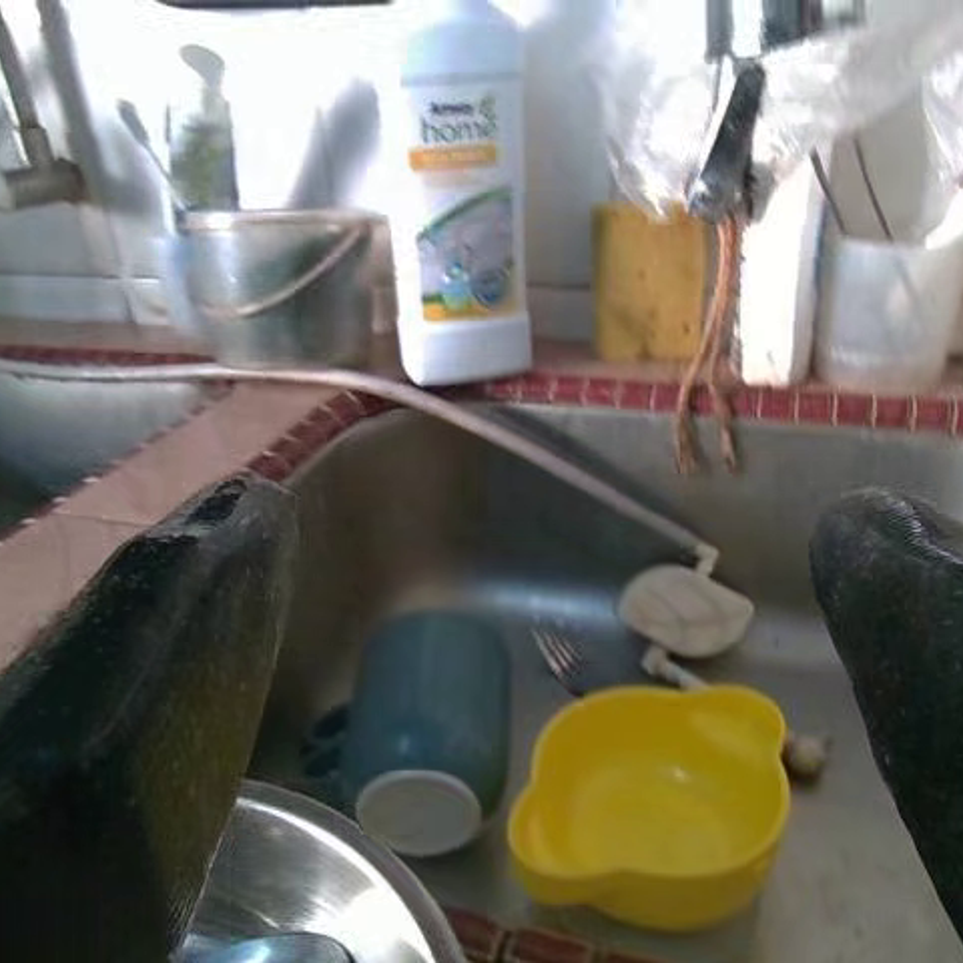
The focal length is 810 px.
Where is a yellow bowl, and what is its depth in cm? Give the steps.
Pixel: (649, 803)
Edges: (512, 808), (789, 808)
Span in pixels = 789 - 512 = 277 px
Physical span ≈ 11.3 cm
Distance from the camera = focal length × physical span / span in pixels = 810 × 11.3 / 277 = 33.0 cm
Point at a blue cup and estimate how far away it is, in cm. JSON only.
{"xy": [428, 723], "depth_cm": 36.9}
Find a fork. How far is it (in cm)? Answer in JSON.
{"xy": [558, 651], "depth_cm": 49.3}
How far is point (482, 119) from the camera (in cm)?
42.4
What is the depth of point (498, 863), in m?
0.353
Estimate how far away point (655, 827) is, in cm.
35.3
